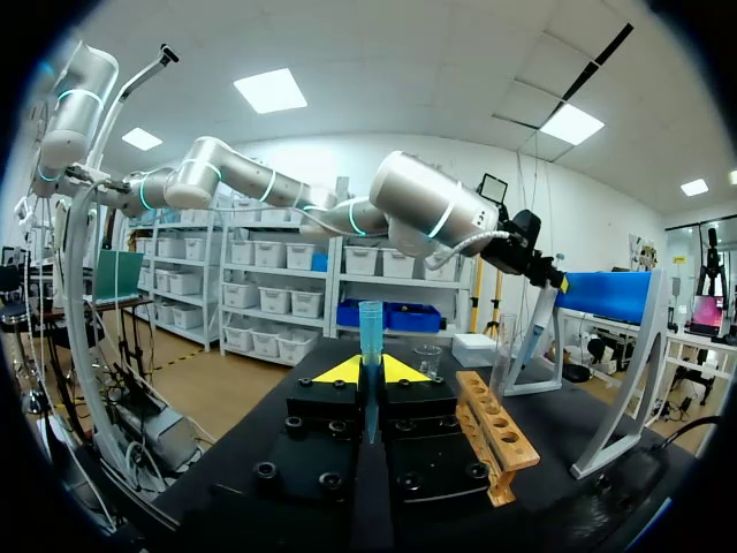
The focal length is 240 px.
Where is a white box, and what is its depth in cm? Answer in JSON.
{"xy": [359, 258], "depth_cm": 202.4}
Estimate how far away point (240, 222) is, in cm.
212.2
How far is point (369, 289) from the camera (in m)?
2.530
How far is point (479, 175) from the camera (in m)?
2.460
